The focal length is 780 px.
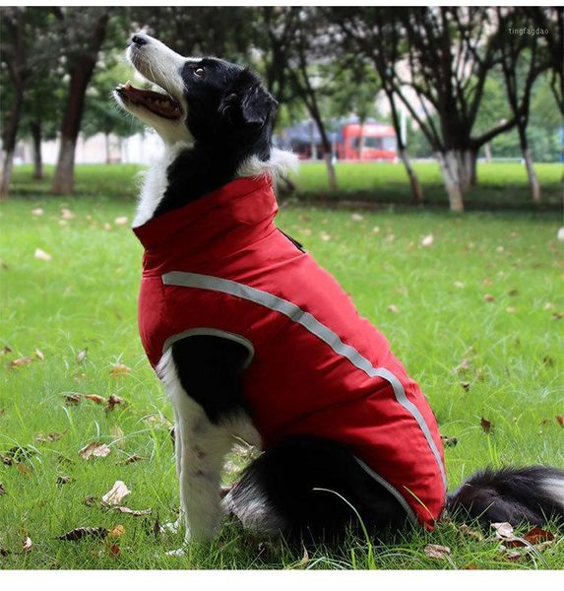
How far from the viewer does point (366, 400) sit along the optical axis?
1.90 m

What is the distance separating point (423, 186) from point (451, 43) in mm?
3458

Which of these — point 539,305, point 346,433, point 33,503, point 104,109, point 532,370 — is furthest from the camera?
point 104,109

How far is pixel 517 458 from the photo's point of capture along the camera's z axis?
8.53ft

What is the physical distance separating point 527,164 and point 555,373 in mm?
9218

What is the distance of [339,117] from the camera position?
15055mm

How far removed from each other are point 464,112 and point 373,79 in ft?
5.49

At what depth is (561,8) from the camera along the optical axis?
5.86 metres

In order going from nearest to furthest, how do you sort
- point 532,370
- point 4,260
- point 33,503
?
1. point 33,503
2. point 532,370
3. point 4,260

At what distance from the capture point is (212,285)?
6.04 feet

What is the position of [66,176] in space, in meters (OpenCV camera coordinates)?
(-3.37, -1.85, 12.17)

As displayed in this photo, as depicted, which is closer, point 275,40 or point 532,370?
point 532,370

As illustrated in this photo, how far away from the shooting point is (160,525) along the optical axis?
215cm

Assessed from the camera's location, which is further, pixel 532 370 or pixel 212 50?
pixel 212 50

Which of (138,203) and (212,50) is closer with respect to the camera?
(138,203)

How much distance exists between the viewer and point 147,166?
2170 mm

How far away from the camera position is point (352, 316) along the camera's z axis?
77.6 inches

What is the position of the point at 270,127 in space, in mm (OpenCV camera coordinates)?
(-31, -447, 2078)

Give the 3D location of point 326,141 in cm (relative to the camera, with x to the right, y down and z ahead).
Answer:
(82, -284, 1436)

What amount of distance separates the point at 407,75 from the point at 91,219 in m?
6.63

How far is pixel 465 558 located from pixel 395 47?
10.4m

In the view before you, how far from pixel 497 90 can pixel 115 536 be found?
45.5ft

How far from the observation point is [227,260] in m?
1.87
